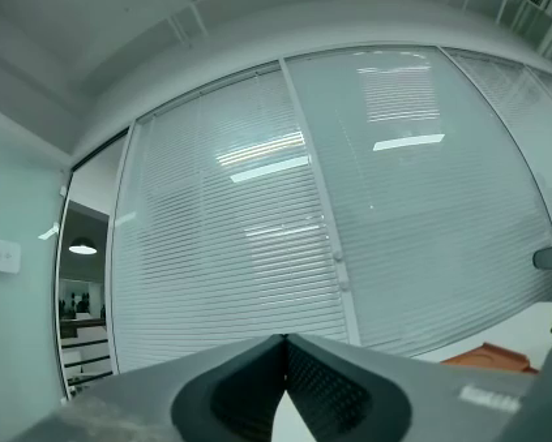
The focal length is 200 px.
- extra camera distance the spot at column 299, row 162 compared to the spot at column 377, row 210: 11.6cm
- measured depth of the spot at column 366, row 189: 67.6cm
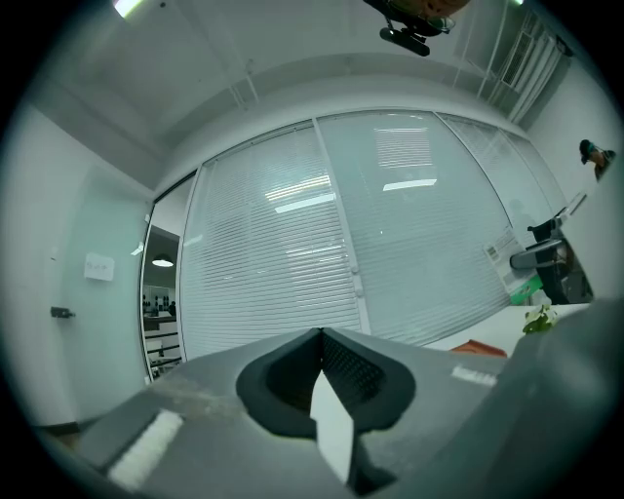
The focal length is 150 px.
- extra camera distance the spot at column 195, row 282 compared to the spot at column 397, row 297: 19.8cm
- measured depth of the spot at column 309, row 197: 73.5cm
